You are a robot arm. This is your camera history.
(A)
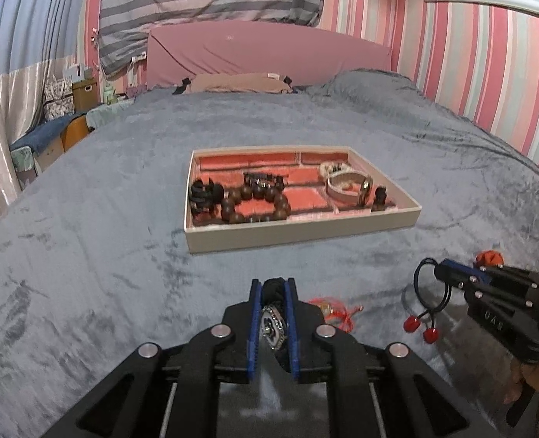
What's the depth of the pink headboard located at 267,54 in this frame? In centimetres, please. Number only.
148.3

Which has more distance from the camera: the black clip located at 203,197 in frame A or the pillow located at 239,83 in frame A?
pillow

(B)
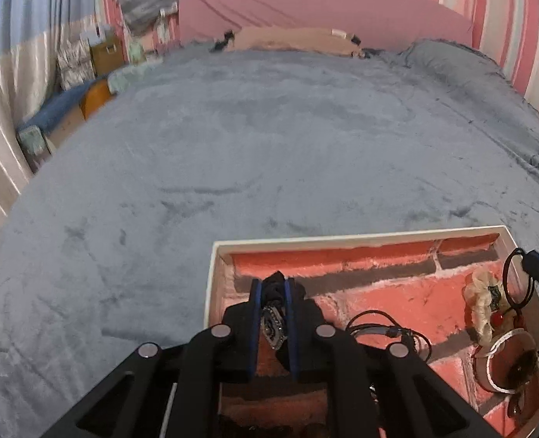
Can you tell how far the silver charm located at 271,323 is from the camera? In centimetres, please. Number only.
11.8

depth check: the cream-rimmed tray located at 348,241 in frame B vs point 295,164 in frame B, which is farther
point 295,164 in frame B

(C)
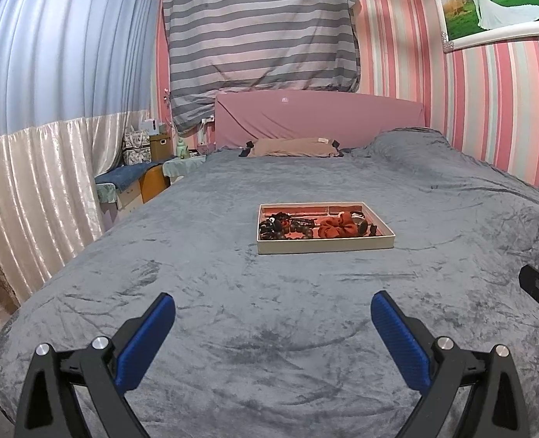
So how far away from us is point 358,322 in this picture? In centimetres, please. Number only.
32.8

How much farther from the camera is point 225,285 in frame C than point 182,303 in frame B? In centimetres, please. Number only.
26.0

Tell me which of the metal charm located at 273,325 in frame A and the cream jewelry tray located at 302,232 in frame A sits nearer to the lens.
metal charm

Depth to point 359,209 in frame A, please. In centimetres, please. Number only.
35.6

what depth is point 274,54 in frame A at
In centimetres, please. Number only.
149.1

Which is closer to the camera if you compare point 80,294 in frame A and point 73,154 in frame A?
point 80,294 in frame A

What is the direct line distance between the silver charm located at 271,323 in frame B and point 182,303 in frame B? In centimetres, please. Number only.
9.0

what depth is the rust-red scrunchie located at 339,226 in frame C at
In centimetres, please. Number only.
57.9

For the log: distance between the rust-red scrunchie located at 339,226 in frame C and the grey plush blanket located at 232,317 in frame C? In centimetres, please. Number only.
35.0

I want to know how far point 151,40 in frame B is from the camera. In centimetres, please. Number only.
119.0

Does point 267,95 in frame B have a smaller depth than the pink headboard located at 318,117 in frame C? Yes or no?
yes

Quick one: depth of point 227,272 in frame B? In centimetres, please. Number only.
19.3

